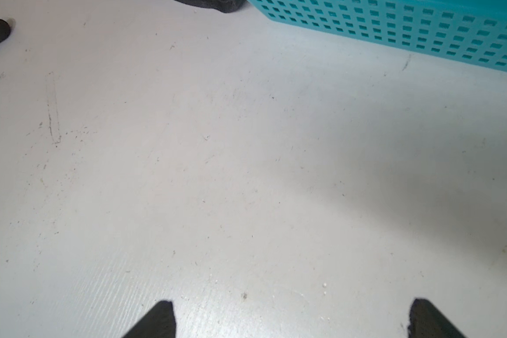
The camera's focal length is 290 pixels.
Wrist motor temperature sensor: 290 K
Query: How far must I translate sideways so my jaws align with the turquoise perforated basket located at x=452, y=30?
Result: Right by 4.0 inches.
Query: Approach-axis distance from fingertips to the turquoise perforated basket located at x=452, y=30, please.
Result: 4.9 inches.
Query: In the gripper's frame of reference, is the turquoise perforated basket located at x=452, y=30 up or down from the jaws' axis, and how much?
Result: Up by 2.7 inches.
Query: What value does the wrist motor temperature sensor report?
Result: 290 K
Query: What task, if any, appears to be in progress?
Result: No task is evident; the gripper appears to be empty above the surface.
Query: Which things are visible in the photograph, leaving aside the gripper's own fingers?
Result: A turquoise perforated basket, a scuffed white surface and dark objects at the upper edge.
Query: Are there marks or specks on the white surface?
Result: Yes, there are.
